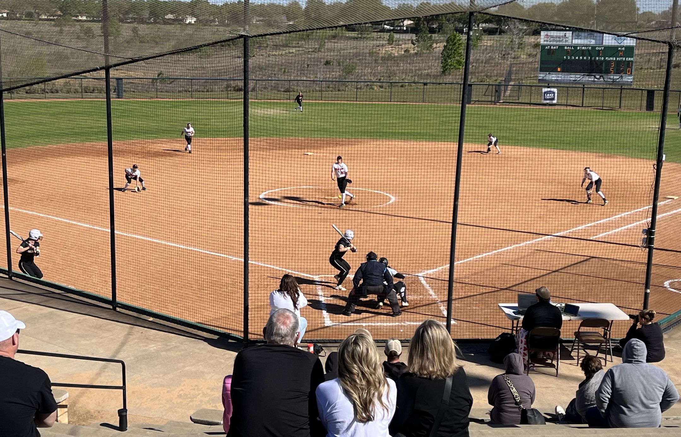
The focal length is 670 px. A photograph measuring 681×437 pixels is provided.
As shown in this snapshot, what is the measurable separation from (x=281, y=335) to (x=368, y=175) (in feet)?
76.8

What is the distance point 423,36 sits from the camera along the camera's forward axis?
56219 millimetres

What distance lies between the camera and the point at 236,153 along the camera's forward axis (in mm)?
31906

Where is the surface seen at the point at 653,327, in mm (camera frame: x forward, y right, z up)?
(9055, 4214, -1469)

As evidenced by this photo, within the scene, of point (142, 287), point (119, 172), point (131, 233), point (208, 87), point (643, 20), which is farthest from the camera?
point (208, 87)

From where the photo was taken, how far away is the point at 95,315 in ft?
38.0

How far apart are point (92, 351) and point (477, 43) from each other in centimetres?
5680

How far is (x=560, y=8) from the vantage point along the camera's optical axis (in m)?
10.2

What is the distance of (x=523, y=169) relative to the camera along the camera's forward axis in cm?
2947

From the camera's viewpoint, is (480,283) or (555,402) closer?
(555,402)

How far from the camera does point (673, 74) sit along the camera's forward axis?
44.3 m

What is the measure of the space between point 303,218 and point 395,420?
1537 cm

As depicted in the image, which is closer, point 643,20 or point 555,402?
point 555,402

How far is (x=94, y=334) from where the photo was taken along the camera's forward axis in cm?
1071

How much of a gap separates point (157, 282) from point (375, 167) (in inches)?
680

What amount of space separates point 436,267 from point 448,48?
4450 centimetres

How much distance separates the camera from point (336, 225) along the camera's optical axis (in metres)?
19.1

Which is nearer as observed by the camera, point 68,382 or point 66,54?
point 68,382

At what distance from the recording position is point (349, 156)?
3291cm

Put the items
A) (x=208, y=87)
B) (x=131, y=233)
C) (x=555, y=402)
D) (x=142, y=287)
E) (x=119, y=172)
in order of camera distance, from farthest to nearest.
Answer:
(x=208, y=87)
(x=119, y=172)
(x=131, y=233)
(x=142, y=287)
(x=555, y=402)

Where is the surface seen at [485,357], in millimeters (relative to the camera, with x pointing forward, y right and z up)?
(10383, 2237, -2152)

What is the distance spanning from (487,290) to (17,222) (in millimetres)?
12563

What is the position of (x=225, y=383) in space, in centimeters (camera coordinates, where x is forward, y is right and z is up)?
(547, -94, -134)
